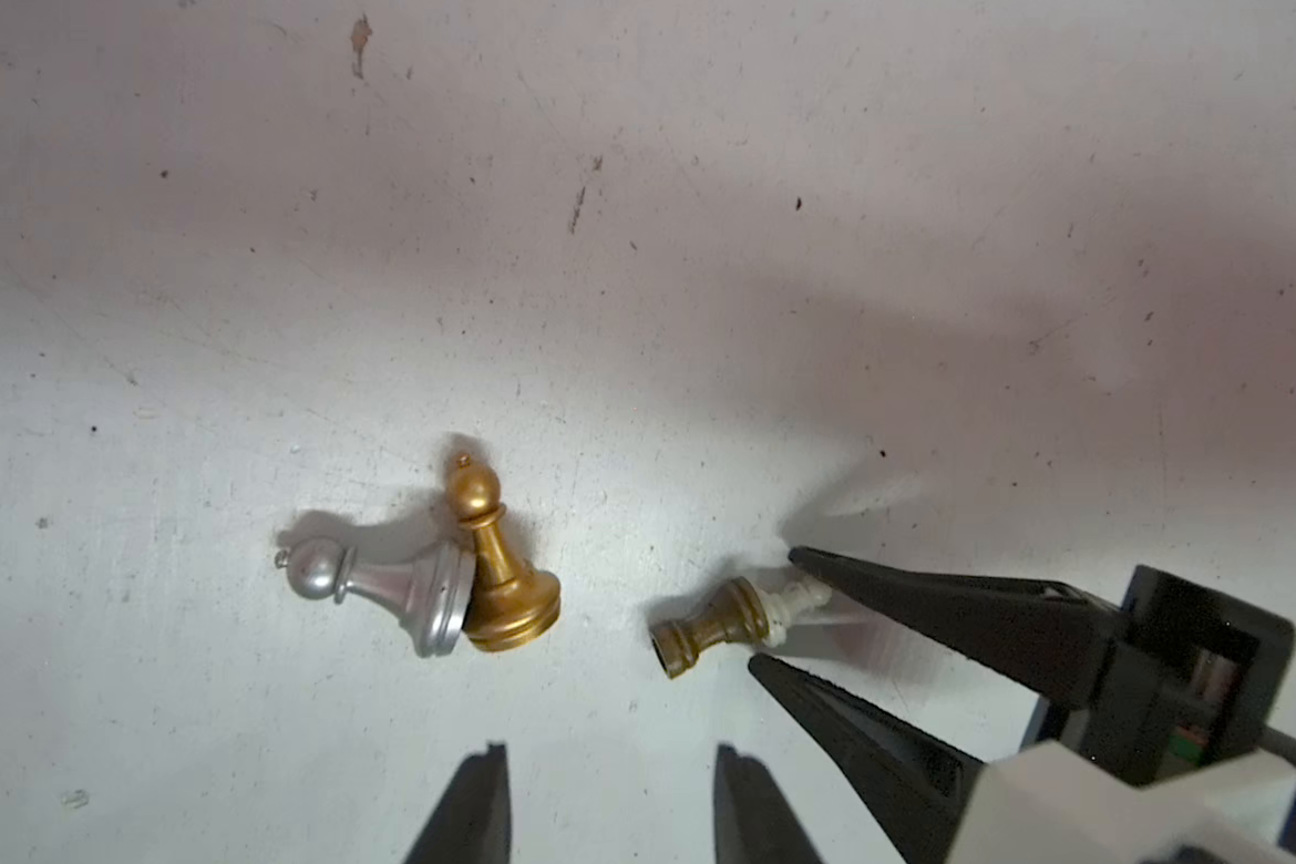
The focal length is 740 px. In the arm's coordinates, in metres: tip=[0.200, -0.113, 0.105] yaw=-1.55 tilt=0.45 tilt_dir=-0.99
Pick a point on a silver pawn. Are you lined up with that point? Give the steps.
Silver pawn: pixel (382, 589)
Going straight down, the gripper lands at: (465, 529)
Offset right in the picture: about -0.018 m
Offset up in the picture: about -0.012 m
Picture right, in the arm's axes = (cos(yaw), sin(yaw)) = (cos(-1.55), sin(-1.55)) = (0.021, -1.000)
Picture up, in the arm's axes = (-sin(yaw), cos(yaw)) = (1.000, 0.021)
Move = offset right * picture right + offset up * picture up = -0.018 * (0.021, -1.000) + (-0.012) * (1.000, 0.021) = (-0.012, 0.018) m
New position = tip + move = (0.200, -0.113) + (-0.012, 0.018) = (0.188, -0.095) m
Length of the move = sqrt((-0.012)^2 + 0.018^2) = 0.022 m
Lined up (within 0.02 m)? 0.022 >= 0.02, so no
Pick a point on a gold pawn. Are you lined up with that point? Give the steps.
Gold pawn: pixel (500, 577)
Going straight down, the gripper lands at: (465, 529)
Offset right in the picture: about 0.007 m
Offset up in the picture: about -0.011 m
Picture right, in the arm's axes = (cos(yaw), sin(yaw)) = (cos(-1.55), sin(-1.55)) = (0.021, -1.000)
Picture up, in the arm's axes = (-sin(yaw), cos(yaw)) = (1.000, 0.021)
Move = offset right * picture right + offset up * picture up = 0.007 * (0.021, -1.000) + (-0.011) * (1.000, 0.021) = (-0.011, -0.007) m
New position = tip + move = (0.200, -0.113) + (-0.011, -0.007) = (0.189, -0.120) m
Length of the move = sqrt((-0.011)^2 + (-0.007)^2) = 0.013 m
Lined up (within 0.02 m)? 0.013 < 0.02, so yes
